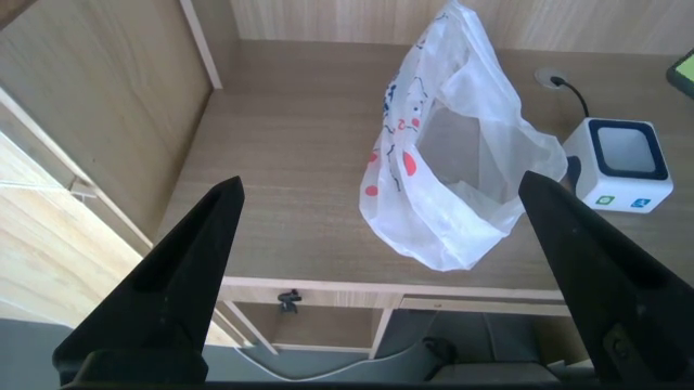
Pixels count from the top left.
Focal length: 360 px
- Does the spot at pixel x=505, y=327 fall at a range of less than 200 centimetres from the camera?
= Yes
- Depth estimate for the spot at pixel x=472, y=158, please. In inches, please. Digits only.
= 20.1
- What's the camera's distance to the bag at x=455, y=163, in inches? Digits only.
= 20.0
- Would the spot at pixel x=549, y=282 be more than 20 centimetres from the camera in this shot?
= Yes
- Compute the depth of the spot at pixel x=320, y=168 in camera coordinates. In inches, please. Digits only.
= 20.0
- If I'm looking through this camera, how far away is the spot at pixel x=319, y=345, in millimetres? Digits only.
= 938
